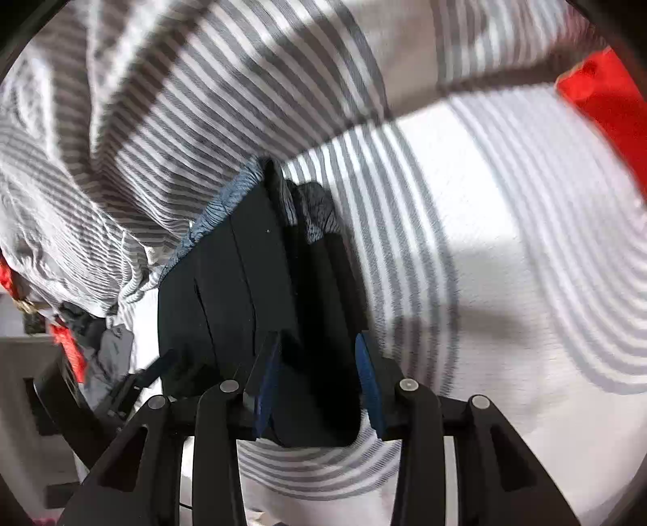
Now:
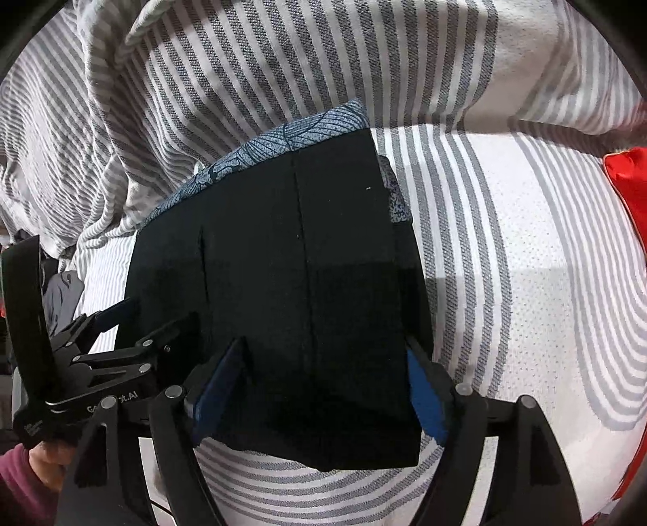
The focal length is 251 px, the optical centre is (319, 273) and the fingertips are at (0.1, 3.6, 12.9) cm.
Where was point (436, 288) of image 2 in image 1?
[381, 283]
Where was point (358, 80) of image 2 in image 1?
[270, 123]
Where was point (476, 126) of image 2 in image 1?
[405, 107]
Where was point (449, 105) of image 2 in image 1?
[360, 107]
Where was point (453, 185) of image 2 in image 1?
[386, 181]
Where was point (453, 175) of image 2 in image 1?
[385, 171]
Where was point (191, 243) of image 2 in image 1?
[192, 294]
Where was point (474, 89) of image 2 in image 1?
[370, 84]
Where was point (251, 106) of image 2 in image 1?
[207, 172]
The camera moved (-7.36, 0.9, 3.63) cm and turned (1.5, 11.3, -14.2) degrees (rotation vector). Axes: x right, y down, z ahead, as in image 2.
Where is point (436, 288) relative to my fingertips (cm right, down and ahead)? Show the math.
Same point in image 1: (381, 283)
Lens distortion: too large to triangulate
Estimated depth: about 15.7 cm
Right of the camera: about 8.0 cm
Down from the camera: about 1.0 cm
Offset = (right, down, depth) - fingertips = (8.0, 1.0, 15.7) - (0.1, 3.6, 12.9) = (7.9, -2.6, 2.8) cm
Between the fingers? no
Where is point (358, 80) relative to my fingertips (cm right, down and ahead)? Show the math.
Same point in image 1: (270, 123)
Lens distortion: too large to triangulate
Estimated depth: about 14.5 cm
Right of the camera: about 3.0 cm
Down from the camera: about -14.5 cm
Offset = (right, down, depth) - fingertips = (3.0, -14.5, 14.5) - (0.1, 3.6, 12.9) = (2.9, -18.1, 1.6) cm
Between the fingers? no
